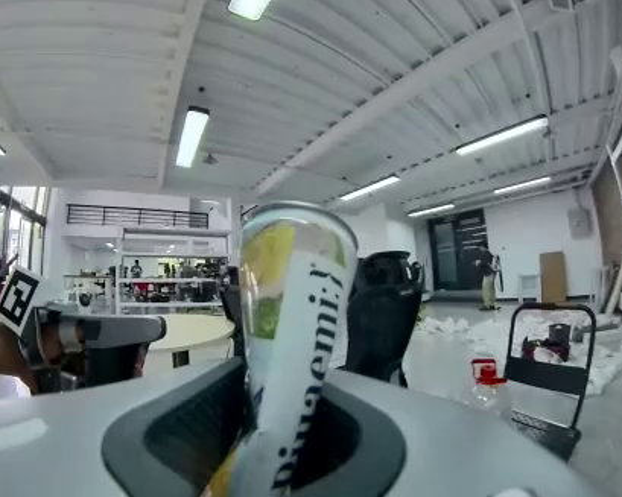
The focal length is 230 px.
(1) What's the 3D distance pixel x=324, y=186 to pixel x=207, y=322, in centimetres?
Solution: About 377.5 centimetres
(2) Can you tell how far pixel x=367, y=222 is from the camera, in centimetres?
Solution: About 534.2 centimetres
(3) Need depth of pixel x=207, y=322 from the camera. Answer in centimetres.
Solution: About 146.5 centimetres
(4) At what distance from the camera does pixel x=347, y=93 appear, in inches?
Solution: About 83.6 inches
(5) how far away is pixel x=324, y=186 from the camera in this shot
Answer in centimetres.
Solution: About 462.6 centimetres
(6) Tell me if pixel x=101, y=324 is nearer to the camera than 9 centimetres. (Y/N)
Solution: N
